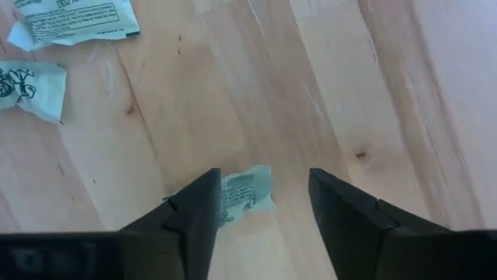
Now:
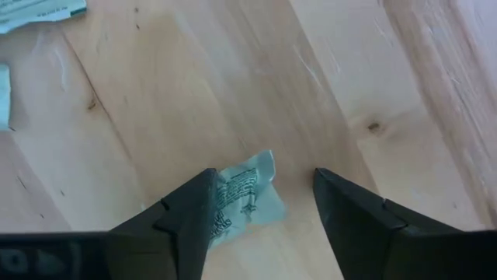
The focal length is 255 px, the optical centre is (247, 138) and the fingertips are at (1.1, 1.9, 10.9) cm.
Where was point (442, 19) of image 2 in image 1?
[422, 77]
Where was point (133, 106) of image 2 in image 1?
[166, 116]
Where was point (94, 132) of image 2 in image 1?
[129, 133]
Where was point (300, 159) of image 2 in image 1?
[299, 173]
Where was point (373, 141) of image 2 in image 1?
[360, 166]
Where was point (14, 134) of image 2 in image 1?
[61, 128]
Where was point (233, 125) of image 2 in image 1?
[247, 139]
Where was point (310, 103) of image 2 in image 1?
[312, 129]
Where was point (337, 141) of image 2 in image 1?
[331, 161]
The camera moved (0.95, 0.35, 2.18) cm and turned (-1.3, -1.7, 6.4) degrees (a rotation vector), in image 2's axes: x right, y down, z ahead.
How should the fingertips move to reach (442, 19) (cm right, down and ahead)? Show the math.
Match in image 1: (422, 77)
Lens distortion: small
Without the rotation = (422, 77) rotated by (1.3, 1.7, -6.4) degrees = (426, 49)
Shift in y = 49 − 19 = 30 px
Pixels from centre = 49 − 138 = -89 px
Depth = (focal length × move down − pixels from centre × move ahead) / shift = (255 × 0.35 − (-89) × 2.18) / 30 = (89.25 − (-194.02)) / 30 = 283.27 / 30 = 9.4 cm
Right of the camera = (x − centre x) × depth / focal length = (442 − 247) × 9.4 / 255 = 7.2 cm
Down from the camera = (y − centre y) × depth / focal length = (19 − 138) × 9.4 / 255 = -4.4 cm
From the fingertips = (right, down, depth) − fingertips = (7.2, -4.4, 9.4) − (1.1, 1.9, 10.9) = (6.1, -6.3, -1.5) cm
Is that point where the fingertips would close? no
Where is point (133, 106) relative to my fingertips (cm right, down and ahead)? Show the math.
Match in image 1: (166, 116)
Lens distortion: small
Without the rotation = (166, 116) rotated by (1.3, 1.7, -6.4) degrees = (172, 119)
Shift in x = 172 − 133 = 39 px
Pixels from centre = 172 − 247 = -75 px
Depth = (focal length × move right − pixels from centre × move ahead) / shift = (255 × 0.95 − (-75) × 2.18) / 39 = (242.25 − (-163.5)) / 39 = 405.75 / 39 = 10.4 cm
Right of the camera = (x − centre x) × depth / focal length = (133 − 247) × 10.4 / 255 = -4.6 cm
Down from the camera = (y − centre y) × depth / focal length = (106 − 138) × 10.4 / 255 = -1.3 cm
From the fingertips = (right, down, depth) − fingertips = (-4.6, -1.3, 10.4) − (1.1, 1.9, 10.9) = (-5.7, -3.2, -0.5) cm
Is that point where the fingertips would close? no
